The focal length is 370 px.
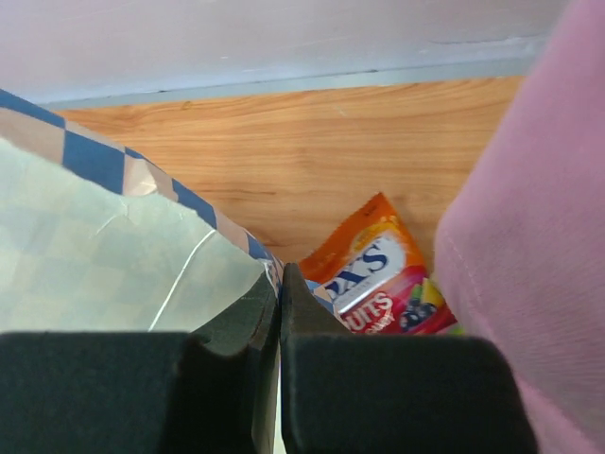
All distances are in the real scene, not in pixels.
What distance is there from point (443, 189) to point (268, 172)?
5.56 inches

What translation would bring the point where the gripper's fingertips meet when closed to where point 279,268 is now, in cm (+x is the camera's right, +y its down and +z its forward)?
(-0.1, -0.3, -1.2)

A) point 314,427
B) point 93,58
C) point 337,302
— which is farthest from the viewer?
point 93,58

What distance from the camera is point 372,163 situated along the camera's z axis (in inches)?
11.39

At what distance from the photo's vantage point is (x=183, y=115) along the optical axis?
1.176ft

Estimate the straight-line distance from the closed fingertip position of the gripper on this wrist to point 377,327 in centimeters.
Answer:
9.9

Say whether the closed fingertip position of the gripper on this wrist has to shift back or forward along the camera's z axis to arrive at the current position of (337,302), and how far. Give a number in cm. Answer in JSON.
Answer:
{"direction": "forward", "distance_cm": 8.3}

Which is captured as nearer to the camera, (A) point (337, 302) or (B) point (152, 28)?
(A) point (337, 302)

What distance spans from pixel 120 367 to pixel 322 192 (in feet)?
0.89

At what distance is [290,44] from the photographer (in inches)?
11.94

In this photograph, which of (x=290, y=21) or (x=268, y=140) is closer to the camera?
(x=290, y=21)

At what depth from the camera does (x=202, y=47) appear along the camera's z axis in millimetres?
321

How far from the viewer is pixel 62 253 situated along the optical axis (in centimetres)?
14.2

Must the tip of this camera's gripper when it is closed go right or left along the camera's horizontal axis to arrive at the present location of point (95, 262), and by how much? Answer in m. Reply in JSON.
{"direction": "left", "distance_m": 0.074}

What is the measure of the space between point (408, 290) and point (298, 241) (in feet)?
0.34

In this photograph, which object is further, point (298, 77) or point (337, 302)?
point (298, 77)

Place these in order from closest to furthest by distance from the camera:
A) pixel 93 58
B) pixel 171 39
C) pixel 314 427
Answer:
pixel 314 427
pixel 171 39
pixel 93 58

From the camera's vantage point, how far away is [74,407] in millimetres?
29

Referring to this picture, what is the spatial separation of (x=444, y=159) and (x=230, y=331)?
0.789 feet

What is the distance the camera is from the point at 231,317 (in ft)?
0.29

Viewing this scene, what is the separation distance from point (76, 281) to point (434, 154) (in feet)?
0.80

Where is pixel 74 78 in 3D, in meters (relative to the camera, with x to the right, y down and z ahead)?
(-0.243, -0.158, 0.392)

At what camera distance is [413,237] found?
0.27 metres

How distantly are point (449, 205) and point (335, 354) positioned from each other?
0.834 feet

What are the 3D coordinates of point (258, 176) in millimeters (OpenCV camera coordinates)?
(-35, -42, 318)

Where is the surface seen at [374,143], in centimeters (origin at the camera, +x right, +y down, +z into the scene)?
(6.0, -6.5, 29.3)

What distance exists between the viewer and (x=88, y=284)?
145 mm
